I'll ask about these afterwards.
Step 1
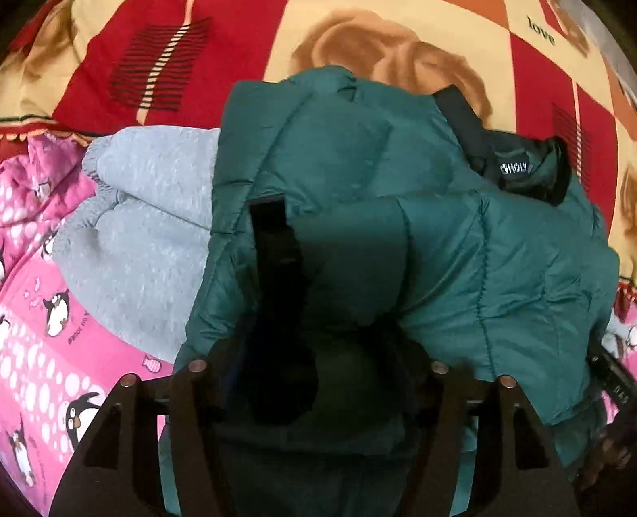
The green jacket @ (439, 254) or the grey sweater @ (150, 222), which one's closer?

Comparing the grey sweater @ (150, 222) and the green jacket @ (439, 254), the smaller distance from the camera belongs to the green jacket.

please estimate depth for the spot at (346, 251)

Along the camera's viewing axis, the spot at (346, 251) is 10.5cm out.

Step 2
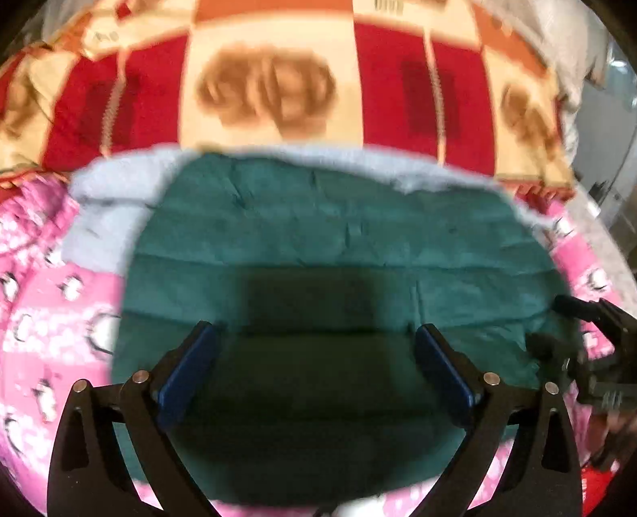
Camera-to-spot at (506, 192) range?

The estimated depth of the spot at (506, 192) from the camera is 37.0cm.

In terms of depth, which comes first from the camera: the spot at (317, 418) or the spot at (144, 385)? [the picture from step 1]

Checking the spot at (317, 418) against the spot at (144, 385), the one with less depth is the spot at (144, 385).

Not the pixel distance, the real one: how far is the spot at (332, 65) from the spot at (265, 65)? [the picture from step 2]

The 3D distance between the spot at (332, 65) and the spot at (265, 65) comes to 10.0cm.

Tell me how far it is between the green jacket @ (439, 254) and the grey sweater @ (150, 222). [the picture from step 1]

Measured in 3D, the distance from the green jacket @ (439, 254) to the grey sweater @ (150, 222) is 19.7cm.

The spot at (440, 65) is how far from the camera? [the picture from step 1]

The camera's distance to the spot at (440, 65) comes out to 16.9cm.

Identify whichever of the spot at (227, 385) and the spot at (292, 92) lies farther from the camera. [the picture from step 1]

Of the spot at (227, 385) and the spot at (292, 92), the camera is farther from the spot at (292, 92).

